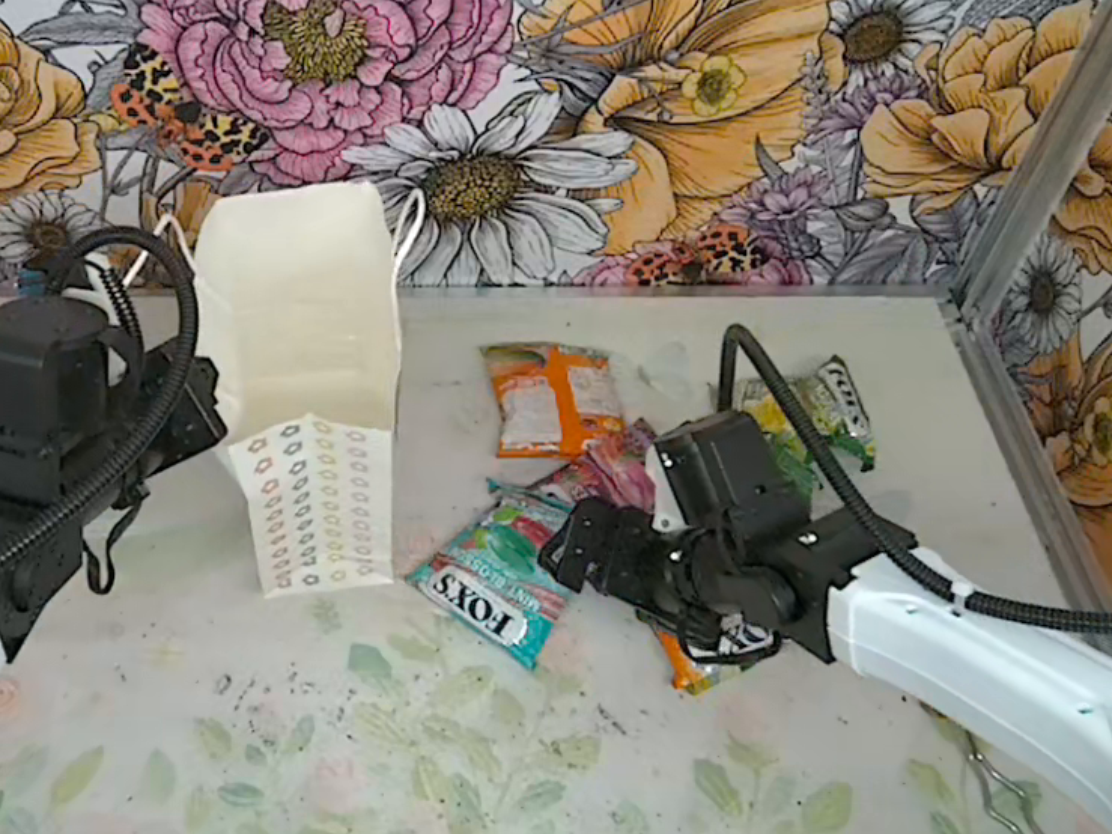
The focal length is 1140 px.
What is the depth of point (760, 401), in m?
1.10
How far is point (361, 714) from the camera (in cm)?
93.7
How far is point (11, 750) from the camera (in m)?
0.91
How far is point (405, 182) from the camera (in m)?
1.16
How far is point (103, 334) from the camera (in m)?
0.57
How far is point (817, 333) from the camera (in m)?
1.23
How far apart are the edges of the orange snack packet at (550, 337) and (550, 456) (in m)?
0.13
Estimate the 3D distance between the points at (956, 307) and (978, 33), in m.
0.34
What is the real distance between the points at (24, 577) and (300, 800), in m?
0.44
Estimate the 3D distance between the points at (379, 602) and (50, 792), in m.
0.30
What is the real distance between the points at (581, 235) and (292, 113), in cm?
33.8
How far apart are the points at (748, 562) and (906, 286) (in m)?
0.75
